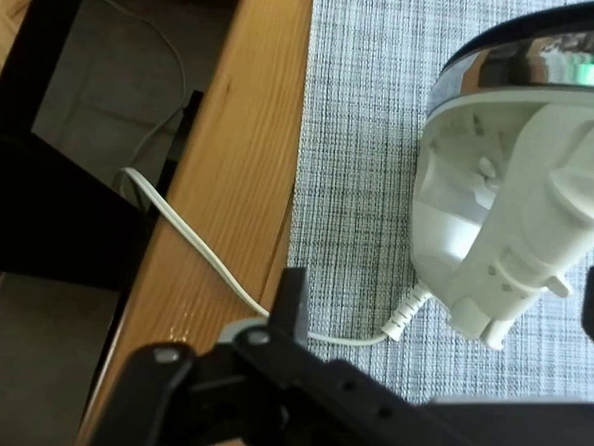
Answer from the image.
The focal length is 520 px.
The offset in depth of the spot at (143, 76) relative to the iron at (552, 175) is 0.833 m.
The offset in depth of the spot at (325, 145) relative to the spot at (525, 30) is 0.189 m.
The offset in depth of the spot at (369, 313) relative to the spot at (569, 61) is 0.195 m.
Seen from the camera, the spot at (373, 263) lies at a depth of 0.363 m.
The spot at (186, 232) appears at a camera distance of 0.365 m.
